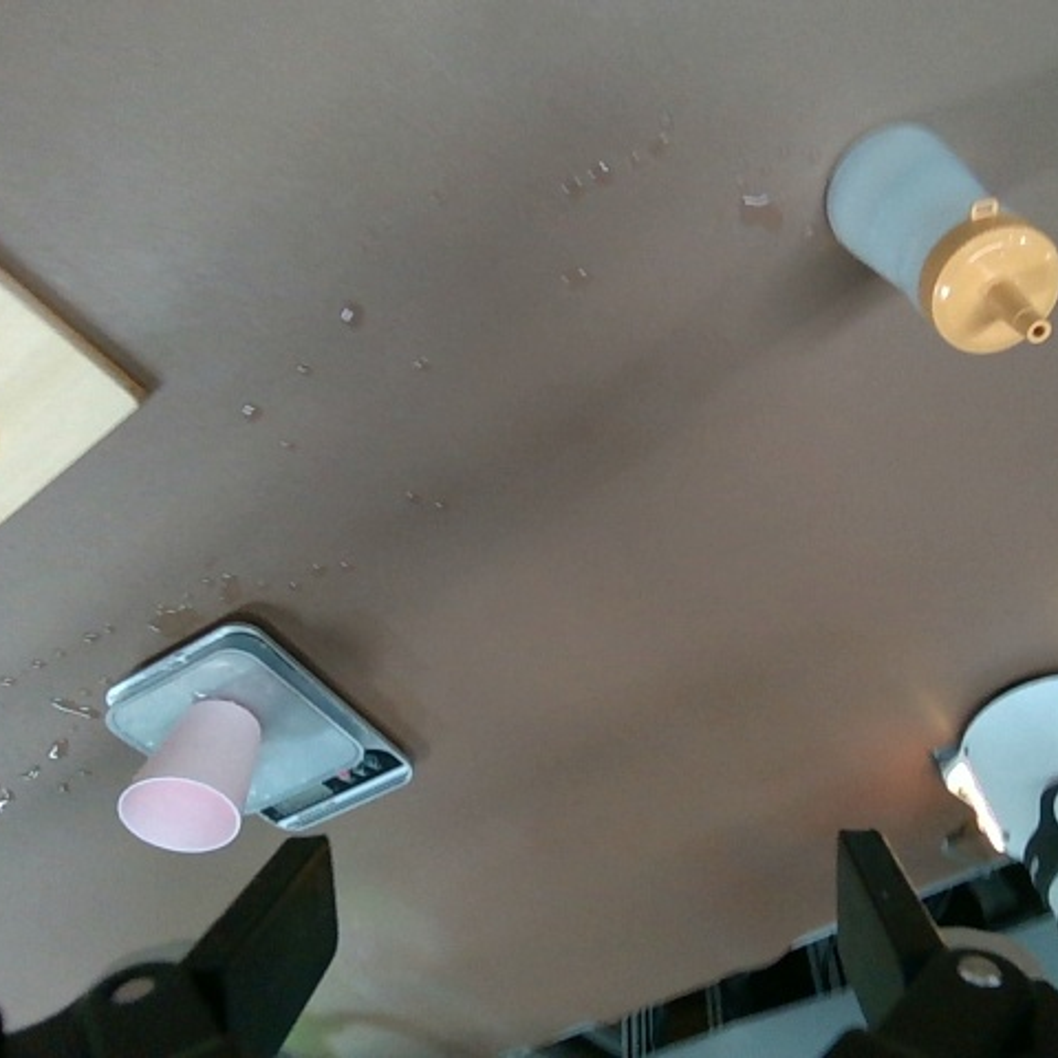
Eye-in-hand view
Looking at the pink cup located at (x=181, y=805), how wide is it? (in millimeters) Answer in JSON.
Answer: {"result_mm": 70}
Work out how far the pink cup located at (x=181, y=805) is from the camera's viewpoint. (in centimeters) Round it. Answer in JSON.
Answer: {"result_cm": 58}
